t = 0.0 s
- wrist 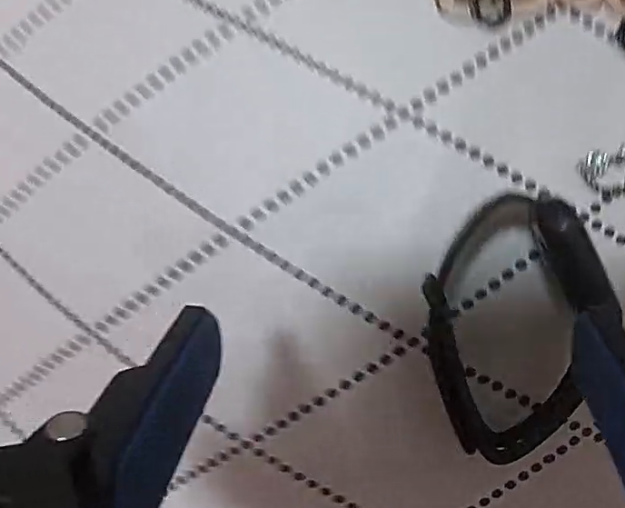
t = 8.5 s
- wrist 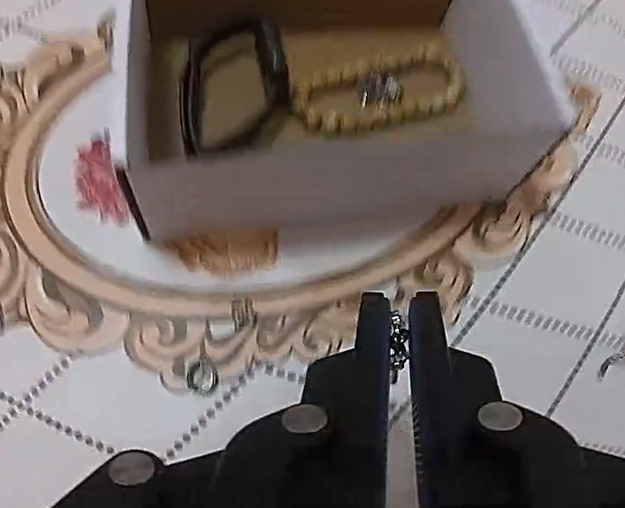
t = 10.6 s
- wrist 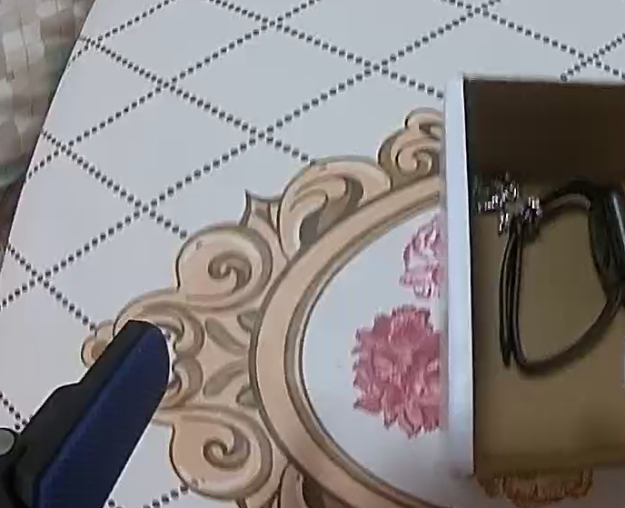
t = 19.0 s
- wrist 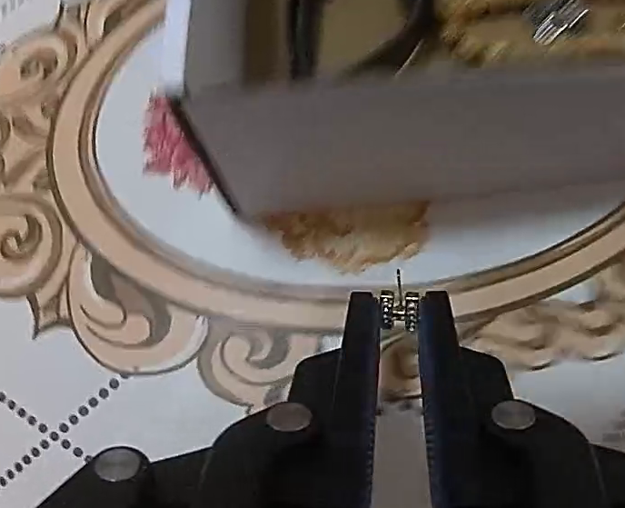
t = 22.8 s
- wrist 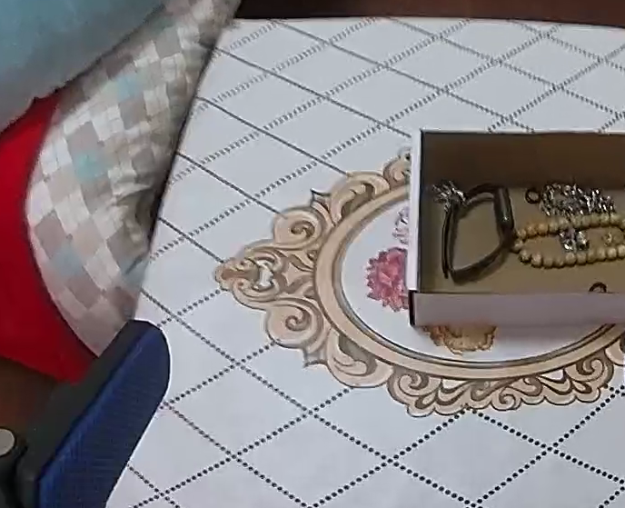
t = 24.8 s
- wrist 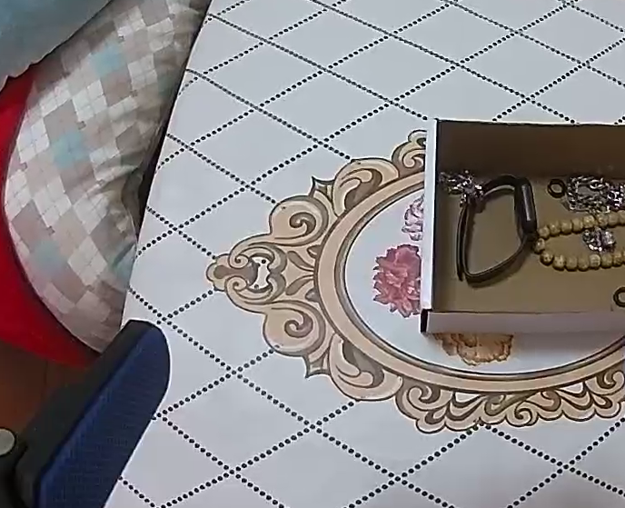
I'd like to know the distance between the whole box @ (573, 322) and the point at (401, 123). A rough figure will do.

191 millimetres or so.

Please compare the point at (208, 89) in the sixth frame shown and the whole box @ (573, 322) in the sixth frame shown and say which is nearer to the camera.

The whole box @ (573, 322) in the sixth frame shown is nearer.

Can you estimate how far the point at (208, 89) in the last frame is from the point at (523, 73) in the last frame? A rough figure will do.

Close to 251 millimetres.

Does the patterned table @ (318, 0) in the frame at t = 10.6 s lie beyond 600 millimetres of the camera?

no

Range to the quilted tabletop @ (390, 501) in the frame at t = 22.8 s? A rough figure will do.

Somewhere near 334 millimetres.

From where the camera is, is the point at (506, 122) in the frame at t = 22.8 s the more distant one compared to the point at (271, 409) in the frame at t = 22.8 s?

yes

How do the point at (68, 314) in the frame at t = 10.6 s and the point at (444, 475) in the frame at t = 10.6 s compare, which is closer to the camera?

The nearer one is the point at (444, 475) in the frame at t = 10.6 s.

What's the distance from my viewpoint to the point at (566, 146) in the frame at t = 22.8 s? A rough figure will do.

Somewhere near 353 millimetres.

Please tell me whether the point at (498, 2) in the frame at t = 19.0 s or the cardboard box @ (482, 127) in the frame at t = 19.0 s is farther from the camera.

I'd go with the point at (498, 2) in the frame at t = 19.0 s.

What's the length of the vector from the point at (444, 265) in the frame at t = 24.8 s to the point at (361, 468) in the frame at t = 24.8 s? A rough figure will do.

It's about 142 millimetres.

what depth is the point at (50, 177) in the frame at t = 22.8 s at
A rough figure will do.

Around 438 millimetres.

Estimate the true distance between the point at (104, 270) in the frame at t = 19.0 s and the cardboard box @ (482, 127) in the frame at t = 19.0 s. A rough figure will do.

Roughly 121 millimetres in a straight line.

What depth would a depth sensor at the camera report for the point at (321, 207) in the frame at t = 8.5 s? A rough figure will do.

I'd say 229 millimetres.

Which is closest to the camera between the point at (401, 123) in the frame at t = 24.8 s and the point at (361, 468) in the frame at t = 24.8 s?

That's the point at (361, 468) in the frame at t = 24.8 s.

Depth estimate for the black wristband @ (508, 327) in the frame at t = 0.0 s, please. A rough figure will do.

About 154 millimetres from the camera.

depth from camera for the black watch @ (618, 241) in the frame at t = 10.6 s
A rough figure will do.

Estimated at 170 millimetres.

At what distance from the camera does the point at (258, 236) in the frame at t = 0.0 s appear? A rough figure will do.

The depth is 166 millimetres.

